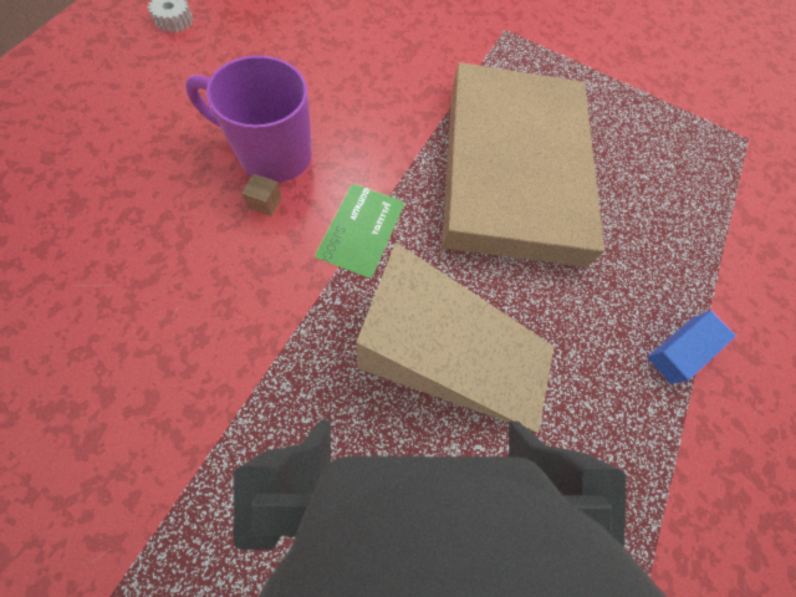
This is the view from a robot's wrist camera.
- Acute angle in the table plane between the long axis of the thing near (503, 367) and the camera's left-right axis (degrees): 19
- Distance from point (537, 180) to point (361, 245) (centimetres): 17.1
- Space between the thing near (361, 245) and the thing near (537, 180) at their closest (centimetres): 3.8
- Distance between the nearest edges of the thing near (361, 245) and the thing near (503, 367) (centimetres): 1.7
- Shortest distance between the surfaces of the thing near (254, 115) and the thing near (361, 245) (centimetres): 4.6
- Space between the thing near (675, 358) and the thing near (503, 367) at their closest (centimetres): 8.1
